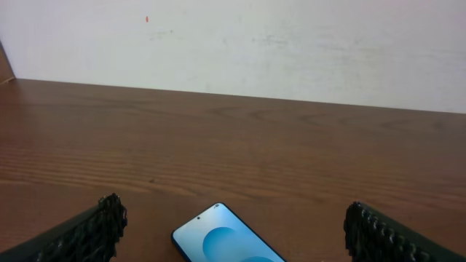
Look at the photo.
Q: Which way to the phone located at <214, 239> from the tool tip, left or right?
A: left
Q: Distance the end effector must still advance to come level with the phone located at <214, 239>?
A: 0.107 meters
